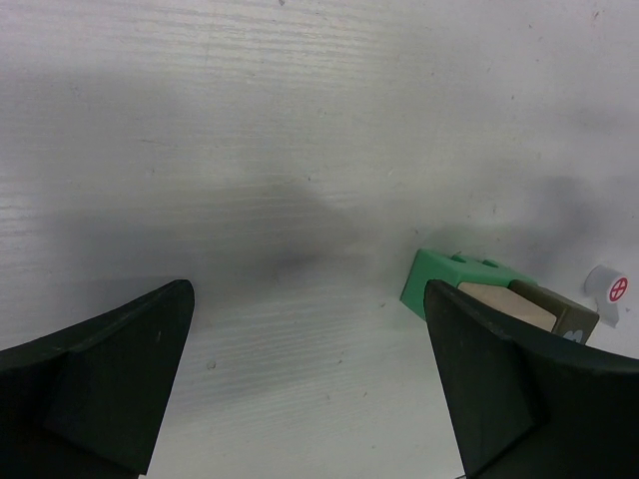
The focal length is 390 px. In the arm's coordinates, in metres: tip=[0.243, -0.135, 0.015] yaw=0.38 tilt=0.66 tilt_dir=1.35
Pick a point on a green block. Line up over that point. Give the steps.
Green block: at (455, 269)
Going straight down, the gripper lands at: (288, 288)
Gap right in the image ≈ 0.069 m
Gap up in the image ≈ 0.007 m
Image right, in the arm's axes = (cos(yaw), sin(yaw)) = (cos(0.38), sin(0.38)) = (0.929, 0.371)
Image up, in the arm's axes = (-sin(yaw), cos(yaw)) = (-0.371, 0.929)
Move = gap right · image right + gap up · image up = 0.069 · (0.929, 0.371) + 0.007 · (-0.371, 0.929) = (0.062, 0.032) m
New position = tip + move = (0.243, -0.135) + (0.062, 0.032) = (0.305, -0.103) m
Length of the move = √(0.062² + 0.032²) = 0.070 m
Lined up to begin with (within 0.02 m)? 0.070 ≥ 0.02, so no
